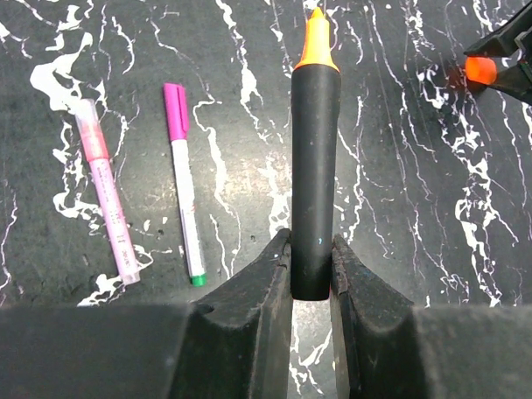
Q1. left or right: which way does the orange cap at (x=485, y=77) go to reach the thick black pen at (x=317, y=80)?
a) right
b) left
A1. b)

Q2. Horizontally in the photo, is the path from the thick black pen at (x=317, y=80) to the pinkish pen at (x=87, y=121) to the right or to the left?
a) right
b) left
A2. b)

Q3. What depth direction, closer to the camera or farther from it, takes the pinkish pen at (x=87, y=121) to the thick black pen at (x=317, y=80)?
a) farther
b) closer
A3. b)

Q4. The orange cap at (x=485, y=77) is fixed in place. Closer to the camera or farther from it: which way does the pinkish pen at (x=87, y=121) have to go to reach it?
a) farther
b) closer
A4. a)

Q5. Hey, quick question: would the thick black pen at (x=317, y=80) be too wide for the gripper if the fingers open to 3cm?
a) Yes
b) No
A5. b)

